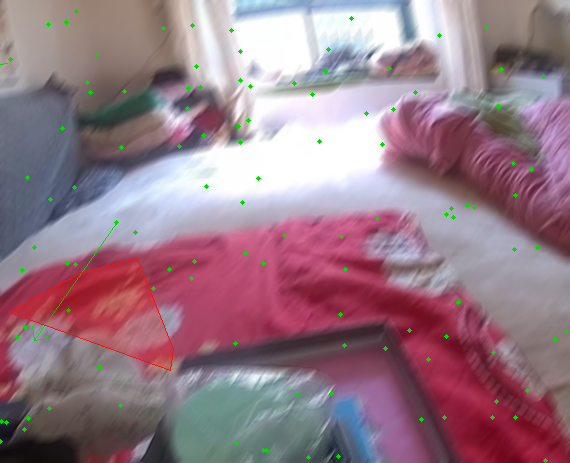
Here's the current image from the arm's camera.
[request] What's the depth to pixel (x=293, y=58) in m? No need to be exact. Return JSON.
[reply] {"answer_m": 3.5}
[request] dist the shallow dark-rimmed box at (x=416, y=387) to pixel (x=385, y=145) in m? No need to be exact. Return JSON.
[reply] {"answer_m": 1.0}
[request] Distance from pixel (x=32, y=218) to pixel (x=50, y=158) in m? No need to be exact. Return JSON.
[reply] {"answer_m": 0.4}
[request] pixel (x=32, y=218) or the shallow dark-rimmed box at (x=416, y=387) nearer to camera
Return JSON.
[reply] {"answer": "shallow dark-rimmed box at (x=416, y=387)"}
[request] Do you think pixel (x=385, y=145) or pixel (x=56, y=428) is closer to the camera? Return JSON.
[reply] {"answer": "pixel (x=56, y=428)"}
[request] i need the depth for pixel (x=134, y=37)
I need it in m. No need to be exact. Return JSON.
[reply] {"answer_m": 2.6}
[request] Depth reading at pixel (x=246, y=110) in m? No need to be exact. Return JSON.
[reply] {"answer_m": 2.7}
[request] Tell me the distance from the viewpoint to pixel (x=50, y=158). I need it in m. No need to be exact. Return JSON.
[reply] {"answer_m": 1.5}
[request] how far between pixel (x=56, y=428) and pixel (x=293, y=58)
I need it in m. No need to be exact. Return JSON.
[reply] {"answer_m": 3.8}
